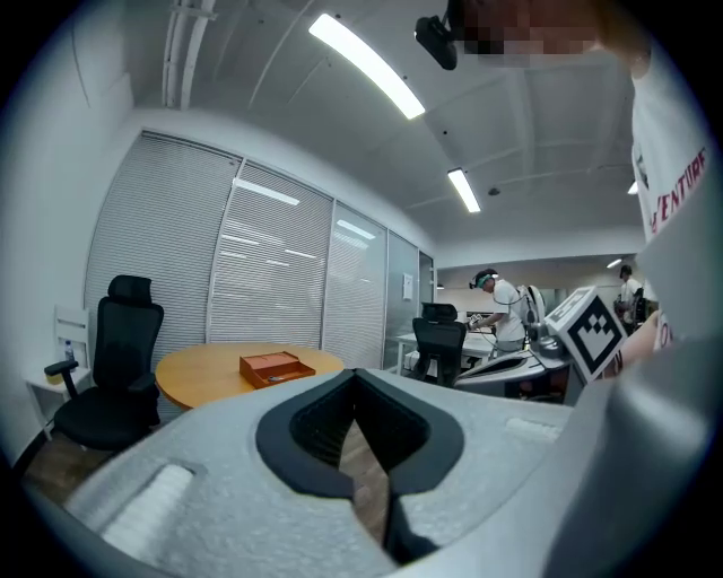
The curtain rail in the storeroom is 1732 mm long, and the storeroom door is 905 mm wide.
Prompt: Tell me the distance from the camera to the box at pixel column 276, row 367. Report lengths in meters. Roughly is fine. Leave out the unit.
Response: 0.7

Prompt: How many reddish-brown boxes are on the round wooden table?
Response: One.

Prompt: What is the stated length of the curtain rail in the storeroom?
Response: The curtain rail in the storeroom is stated to be 1732 mm long.

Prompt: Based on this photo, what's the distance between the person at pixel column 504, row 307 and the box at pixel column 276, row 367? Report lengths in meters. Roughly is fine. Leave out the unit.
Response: 2.0

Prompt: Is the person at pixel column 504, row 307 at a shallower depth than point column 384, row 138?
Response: Yes

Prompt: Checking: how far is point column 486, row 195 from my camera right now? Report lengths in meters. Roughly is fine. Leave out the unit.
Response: 3.0

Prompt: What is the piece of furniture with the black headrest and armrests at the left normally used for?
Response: Sitting on.

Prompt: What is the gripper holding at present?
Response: Nothing.

